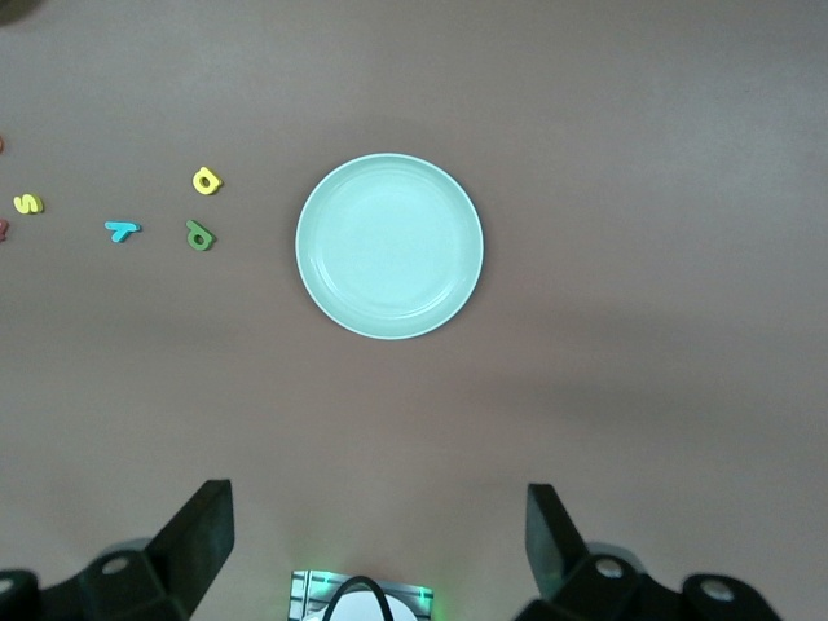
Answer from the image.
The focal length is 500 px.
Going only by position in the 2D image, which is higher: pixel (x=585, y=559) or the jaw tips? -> the jaw tips
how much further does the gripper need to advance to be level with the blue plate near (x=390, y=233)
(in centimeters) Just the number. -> 39.8
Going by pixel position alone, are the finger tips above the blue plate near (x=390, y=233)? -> no
